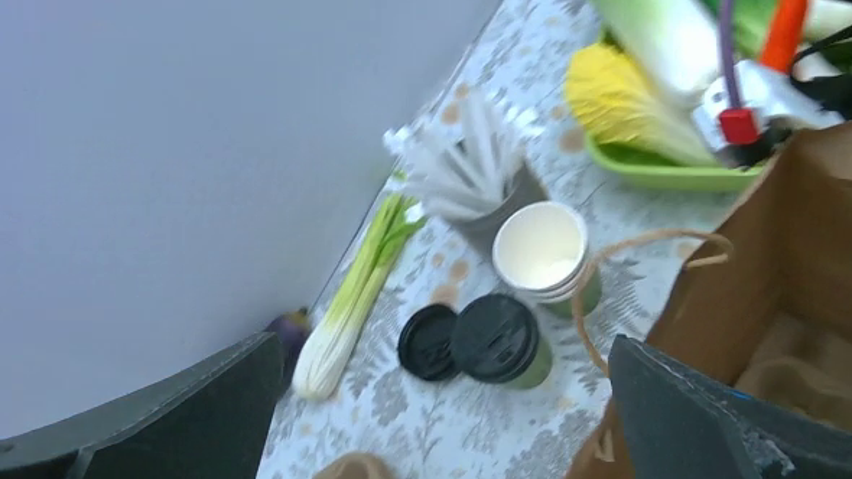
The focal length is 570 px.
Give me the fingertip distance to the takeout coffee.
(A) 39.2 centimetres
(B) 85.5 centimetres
A
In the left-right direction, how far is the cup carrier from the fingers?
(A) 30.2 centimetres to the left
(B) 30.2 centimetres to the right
B
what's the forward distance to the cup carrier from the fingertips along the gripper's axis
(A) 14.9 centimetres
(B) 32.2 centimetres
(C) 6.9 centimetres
A
